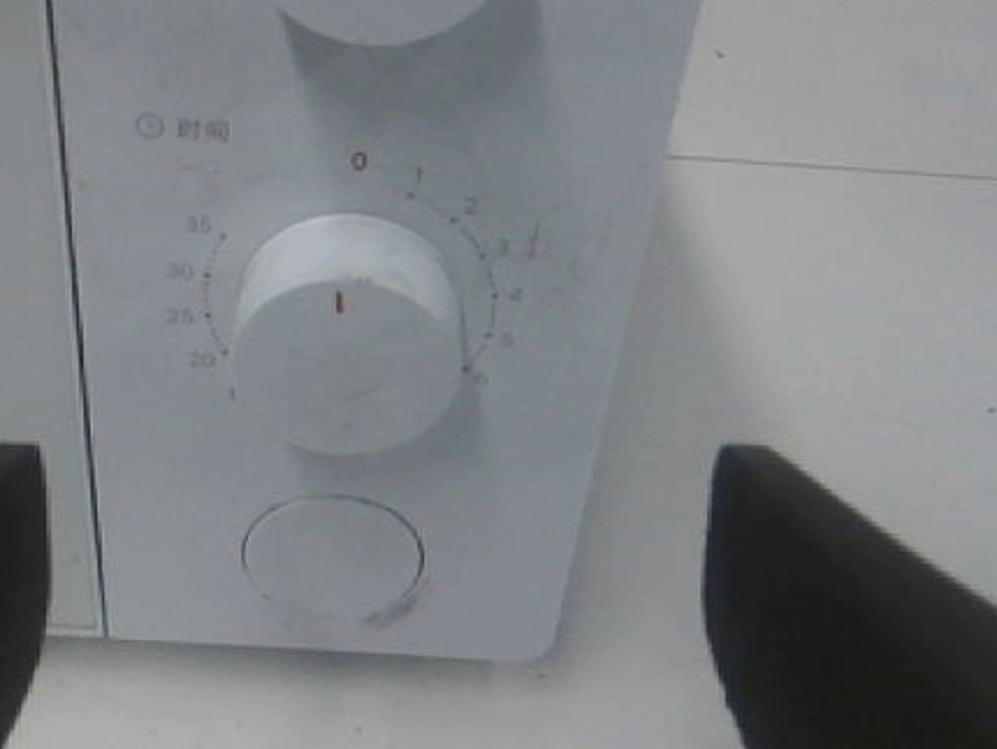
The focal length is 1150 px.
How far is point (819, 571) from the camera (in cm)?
9.6
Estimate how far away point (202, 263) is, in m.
0.19
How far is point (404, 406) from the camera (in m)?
0.19
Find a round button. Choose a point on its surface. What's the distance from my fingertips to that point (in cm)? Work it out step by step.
Where the fingertips would meet: pixel (382, 522), depth ≈ 12.0 cm
Round button: pixel (332, 557), depth ≈ 22.9 cm
Ahead = object depth - fingertip depth = 22.9 - 12.0 = 10.9 cm
Right of the fingertips ≈ -1.0 cm
Down from the fingertips ≈ 3.5 cm
Distance = sqrt(ahead^2 + right^2 + down^2) = sqrt(10.9^2 + (-1.0)^2 + 3.5^2) = 11.5 cm
